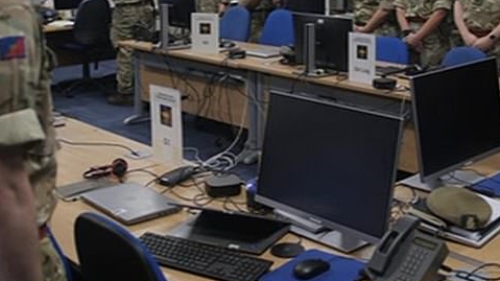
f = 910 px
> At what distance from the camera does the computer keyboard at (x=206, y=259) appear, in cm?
231.0
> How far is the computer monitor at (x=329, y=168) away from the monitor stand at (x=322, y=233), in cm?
20.1
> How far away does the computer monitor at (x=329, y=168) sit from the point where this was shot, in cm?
238.3
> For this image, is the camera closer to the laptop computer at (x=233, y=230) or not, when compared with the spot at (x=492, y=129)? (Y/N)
Y
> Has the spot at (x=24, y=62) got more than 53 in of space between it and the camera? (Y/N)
Y
